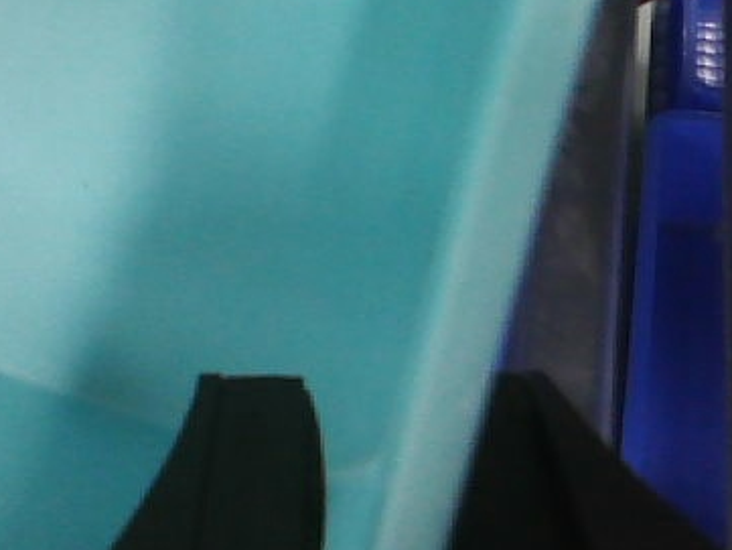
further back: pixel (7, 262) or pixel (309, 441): Pixel (7, 262).
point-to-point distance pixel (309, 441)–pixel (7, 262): 153 millimetres.
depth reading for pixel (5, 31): 224 millimetres.
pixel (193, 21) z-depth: 220 millimetres.
